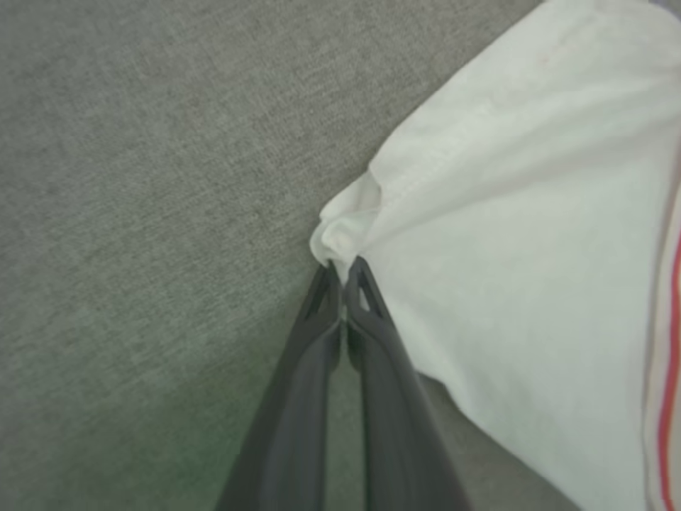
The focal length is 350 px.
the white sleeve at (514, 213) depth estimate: 0.105m
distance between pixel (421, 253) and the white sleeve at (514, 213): 0.032m
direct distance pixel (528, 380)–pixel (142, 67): 0.143m
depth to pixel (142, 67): 0.095m
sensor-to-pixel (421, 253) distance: 0.101m
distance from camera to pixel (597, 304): 0.106m
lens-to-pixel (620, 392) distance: 0.105m
